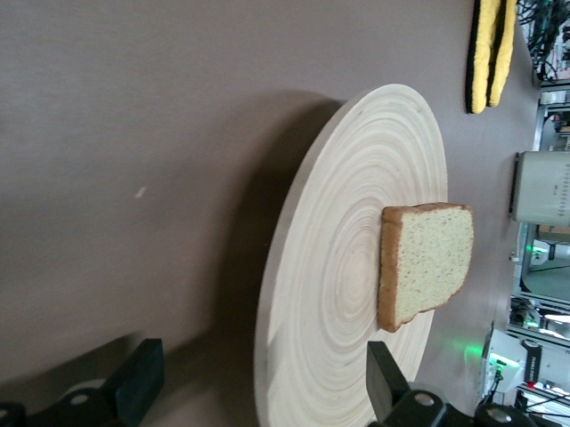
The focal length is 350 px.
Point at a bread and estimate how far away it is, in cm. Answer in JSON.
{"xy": [427, 261], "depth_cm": 33.2}
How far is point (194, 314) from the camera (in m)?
0.174
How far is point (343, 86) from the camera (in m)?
0.260
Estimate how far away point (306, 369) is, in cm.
22.5
